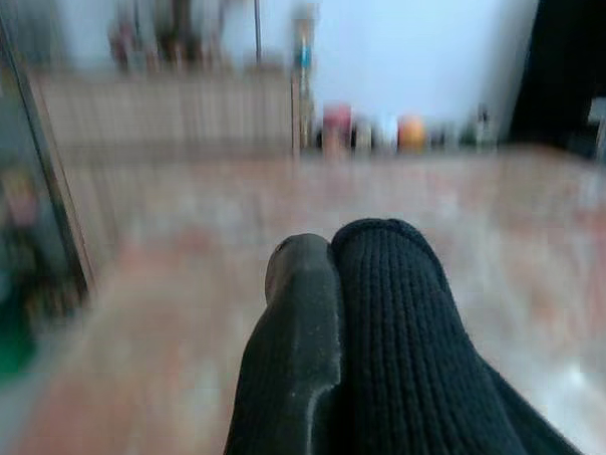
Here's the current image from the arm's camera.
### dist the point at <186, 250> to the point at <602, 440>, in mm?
365

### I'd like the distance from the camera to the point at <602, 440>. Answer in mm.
221

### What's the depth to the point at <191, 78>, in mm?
917

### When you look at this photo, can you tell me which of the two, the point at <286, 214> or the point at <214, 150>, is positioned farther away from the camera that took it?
point at <214, 150>

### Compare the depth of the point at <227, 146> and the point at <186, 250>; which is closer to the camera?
point at <186, 250>

